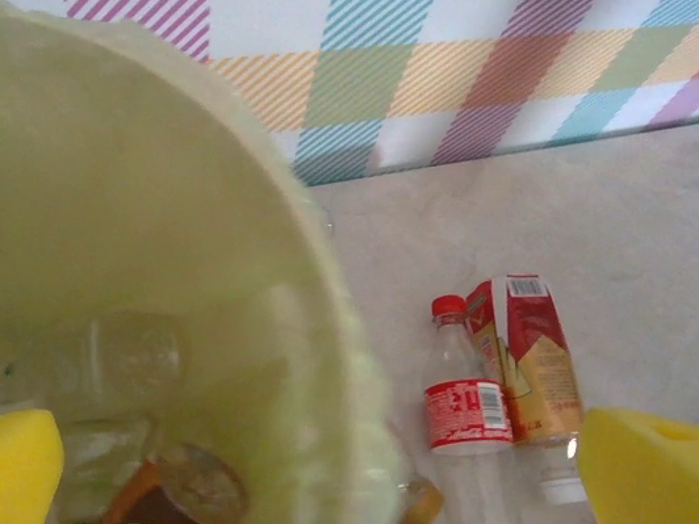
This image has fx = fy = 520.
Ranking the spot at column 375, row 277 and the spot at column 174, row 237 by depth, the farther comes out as the spot at column 375, row 277.
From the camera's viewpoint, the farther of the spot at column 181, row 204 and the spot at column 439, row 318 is the spot at column 439, row 318.
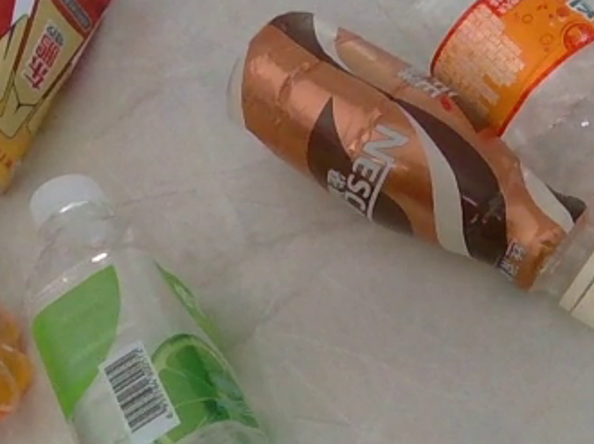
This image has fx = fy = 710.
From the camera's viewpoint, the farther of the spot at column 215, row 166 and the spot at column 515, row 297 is the spot at column 215, row 166.
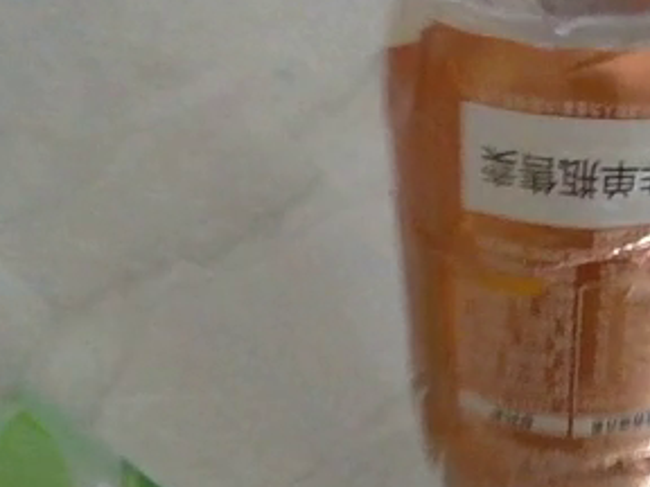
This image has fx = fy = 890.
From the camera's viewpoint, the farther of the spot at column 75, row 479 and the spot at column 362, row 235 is the spot at column 362, row 235.
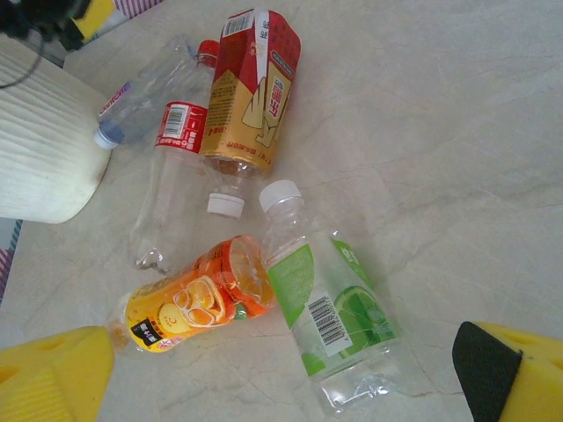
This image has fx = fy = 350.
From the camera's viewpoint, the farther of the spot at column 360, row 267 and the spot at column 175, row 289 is the spot at column 175, row 289.
